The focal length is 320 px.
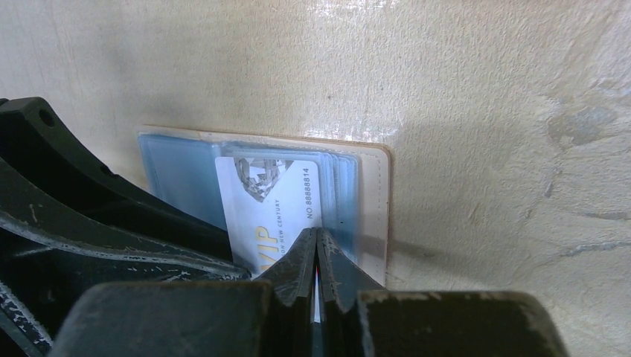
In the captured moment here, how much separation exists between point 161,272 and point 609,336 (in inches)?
7.04

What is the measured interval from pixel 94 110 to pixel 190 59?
10.7 cm

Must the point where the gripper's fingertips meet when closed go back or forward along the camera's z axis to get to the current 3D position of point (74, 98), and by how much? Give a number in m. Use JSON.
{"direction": "forward", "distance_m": 0.072}

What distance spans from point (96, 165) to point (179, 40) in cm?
7.1

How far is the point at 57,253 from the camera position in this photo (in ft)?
0.391

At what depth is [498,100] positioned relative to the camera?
0.337ft

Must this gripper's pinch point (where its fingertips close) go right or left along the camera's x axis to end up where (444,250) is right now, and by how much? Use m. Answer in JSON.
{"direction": "right", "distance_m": 0.053}

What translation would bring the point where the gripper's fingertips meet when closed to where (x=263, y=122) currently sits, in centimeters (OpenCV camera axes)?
(-2.5, -5.5, 0.3)

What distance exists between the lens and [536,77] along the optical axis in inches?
3.78

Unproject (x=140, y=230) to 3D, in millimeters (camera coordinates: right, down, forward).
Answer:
(-86, 22, 152)

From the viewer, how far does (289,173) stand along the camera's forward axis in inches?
5.78

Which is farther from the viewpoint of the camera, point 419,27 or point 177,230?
point 177,230

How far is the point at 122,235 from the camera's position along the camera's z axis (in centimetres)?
12.8

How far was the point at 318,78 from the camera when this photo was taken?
0.423 ft

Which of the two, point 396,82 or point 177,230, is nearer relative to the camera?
point 396,82

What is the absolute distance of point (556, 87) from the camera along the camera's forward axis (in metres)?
0.095

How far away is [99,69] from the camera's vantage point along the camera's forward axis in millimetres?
193

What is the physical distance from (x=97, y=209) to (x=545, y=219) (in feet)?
0.593

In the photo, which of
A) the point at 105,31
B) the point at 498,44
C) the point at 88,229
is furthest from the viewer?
the point at 105,31

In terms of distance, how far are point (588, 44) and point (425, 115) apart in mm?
48

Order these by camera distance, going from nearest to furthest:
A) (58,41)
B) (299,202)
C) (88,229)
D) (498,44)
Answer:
(498,44), (88,229), (299,202), (58,41)

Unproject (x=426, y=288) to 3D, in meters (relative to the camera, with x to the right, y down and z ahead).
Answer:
(0.048, 0.048, 0.147)

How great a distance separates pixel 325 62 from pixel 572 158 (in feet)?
0.295

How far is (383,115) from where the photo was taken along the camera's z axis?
4.84 inches

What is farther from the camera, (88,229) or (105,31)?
(105,31)

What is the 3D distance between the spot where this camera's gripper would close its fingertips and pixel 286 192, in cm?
2.6

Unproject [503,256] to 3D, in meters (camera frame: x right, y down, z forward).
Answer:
(0.070, 0.029, 0.124)
